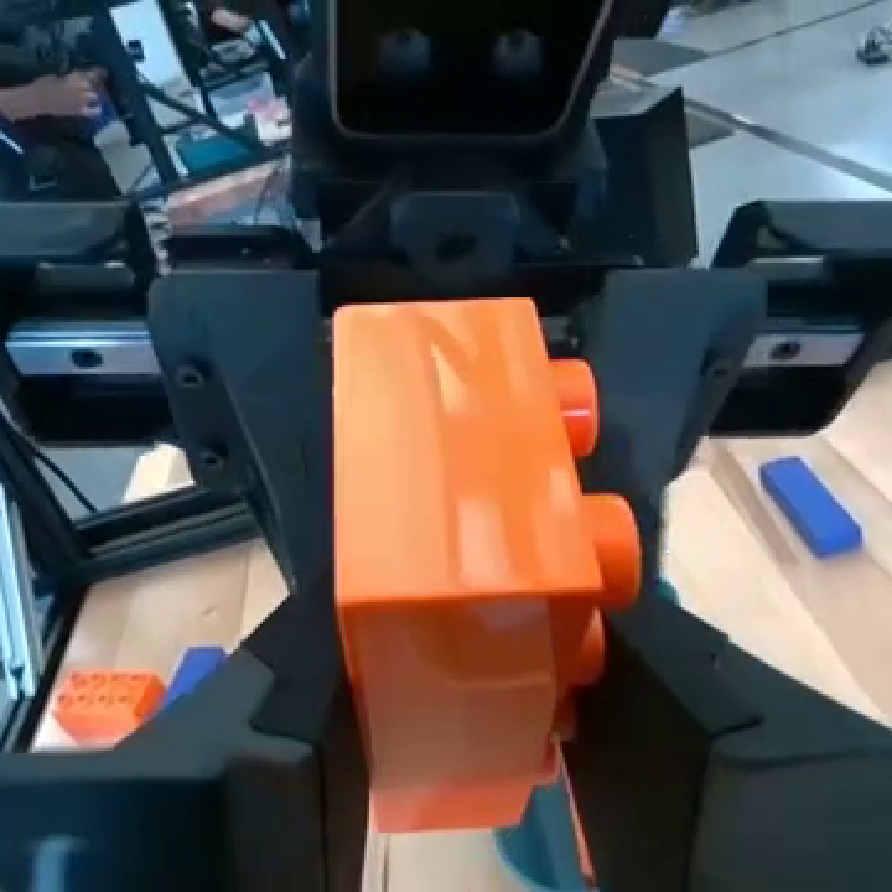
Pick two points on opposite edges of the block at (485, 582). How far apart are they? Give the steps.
Real size ≈ 6.2 cm
Edges: (482, 300), (488, 828)
Size in the image = √((488 - 482)² + (828 - 300)²) = 528 px
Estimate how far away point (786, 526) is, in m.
0.467
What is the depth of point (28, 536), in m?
0.604
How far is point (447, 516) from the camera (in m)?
0.074
